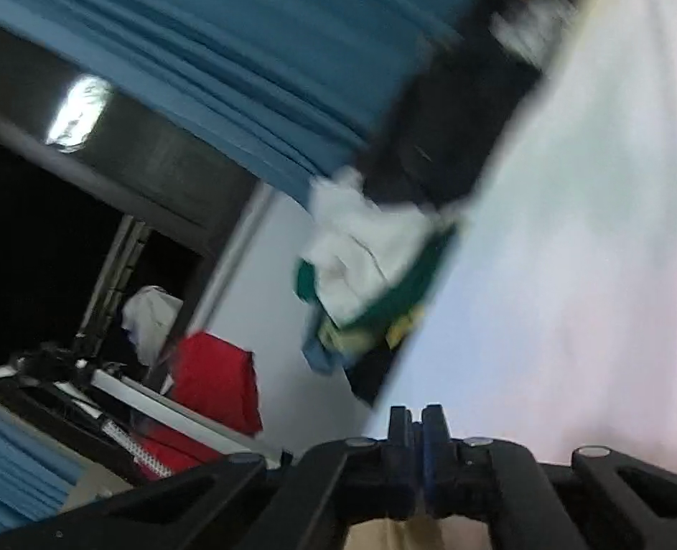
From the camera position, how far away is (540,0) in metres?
1.237

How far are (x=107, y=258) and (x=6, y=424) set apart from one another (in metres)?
0.693

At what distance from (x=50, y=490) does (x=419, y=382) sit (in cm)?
164.2

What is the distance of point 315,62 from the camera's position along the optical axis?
1.418 meters

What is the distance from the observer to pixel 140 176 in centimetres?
160.3

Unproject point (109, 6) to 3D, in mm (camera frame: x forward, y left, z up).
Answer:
(1310, 688, 774)

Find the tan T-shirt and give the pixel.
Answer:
(393,541)

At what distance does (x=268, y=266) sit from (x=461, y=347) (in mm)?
1224

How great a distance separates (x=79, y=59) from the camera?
4.247ft

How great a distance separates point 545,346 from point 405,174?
2.597 feet

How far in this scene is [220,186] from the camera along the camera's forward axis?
1.620 meters

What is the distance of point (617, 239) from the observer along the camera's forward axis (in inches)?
9.37

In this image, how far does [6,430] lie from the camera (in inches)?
58.04

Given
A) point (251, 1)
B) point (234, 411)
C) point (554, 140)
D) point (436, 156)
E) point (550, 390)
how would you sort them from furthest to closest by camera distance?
point (251, 1), point (234, 411), point (436, 156), point (554, 140), point (550, 390)

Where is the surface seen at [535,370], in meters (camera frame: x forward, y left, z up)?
(0.251, -0.098, -0.048)

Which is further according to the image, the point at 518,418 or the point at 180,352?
the point at 180,352

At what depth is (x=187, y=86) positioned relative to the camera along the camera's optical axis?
4.388 feet

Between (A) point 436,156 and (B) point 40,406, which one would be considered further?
(B) point 40,406
